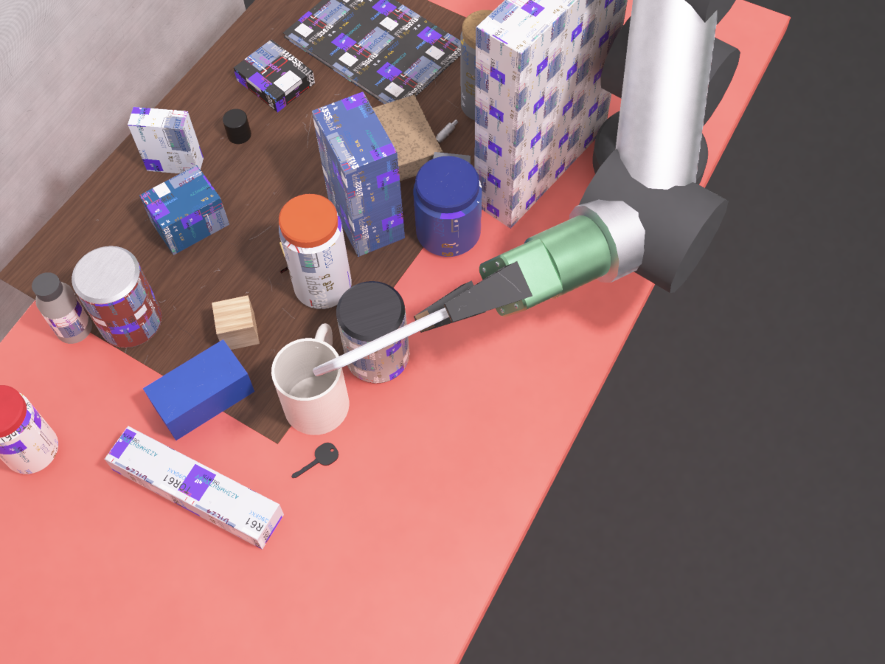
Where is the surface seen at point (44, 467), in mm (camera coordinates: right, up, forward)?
(-436, -148, 1218)

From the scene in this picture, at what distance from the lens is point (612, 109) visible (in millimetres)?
1449

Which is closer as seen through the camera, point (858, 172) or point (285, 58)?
point (285, 58)

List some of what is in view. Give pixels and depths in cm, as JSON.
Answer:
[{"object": "jar", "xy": [315, 250], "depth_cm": 120.1}, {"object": "bottle", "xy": [61, 308], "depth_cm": 123.6}]

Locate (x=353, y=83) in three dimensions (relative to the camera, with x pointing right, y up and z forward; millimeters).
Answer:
(-118, 330, 1477)

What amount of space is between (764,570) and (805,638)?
0.462ft

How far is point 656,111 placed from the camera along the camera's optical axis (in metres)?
1.056

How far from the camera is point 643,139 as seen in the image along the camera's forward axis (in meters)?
1.066

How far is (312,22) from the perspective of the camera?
1519 mm

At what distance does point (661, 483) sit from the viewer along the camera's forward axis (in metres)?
2.203

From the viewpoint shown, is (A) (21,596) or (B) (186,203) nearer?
(A) (21,596)

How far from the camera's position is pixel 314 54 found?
149.6 centimetres

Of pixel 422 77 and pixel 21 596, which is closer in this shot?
pixel 21 596

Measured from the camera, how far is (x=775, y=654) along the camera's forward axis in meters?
2.041

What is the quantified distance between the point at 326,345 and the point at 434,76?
1.544 ft

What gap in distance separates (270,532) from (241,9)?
129.7cm

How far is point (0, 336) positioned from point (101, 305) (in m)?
0.783

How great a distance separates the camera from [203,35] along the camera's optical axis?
2.063m
